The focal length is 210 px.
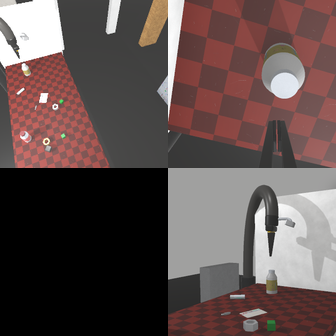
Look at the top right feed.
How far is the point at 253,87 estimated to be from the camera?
13.56 inches

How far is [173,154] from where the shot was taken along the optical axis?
143.8 cm

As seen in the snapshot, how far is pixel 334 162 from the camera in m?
0.385

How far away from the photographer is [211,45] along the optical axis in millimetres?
326

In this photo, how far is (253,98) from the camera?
35.2 cm

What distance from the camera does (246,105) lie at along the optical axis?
358mm

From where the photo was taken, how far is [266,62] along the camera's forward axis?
247 millimetres

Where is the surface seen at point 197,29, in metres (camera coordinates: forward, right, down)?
(0.320, -0.079, -0.081)

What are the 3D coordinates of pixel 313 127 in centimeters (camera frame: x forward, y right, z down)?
(36.2, 11.0, 7.8)

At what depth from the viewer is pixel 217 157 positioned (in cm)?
141.8

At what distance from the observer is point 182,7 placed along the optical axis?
30.6cm

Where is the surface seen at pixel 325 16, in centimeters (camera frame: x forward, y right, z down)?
(29.3, 10.7, -9.9)
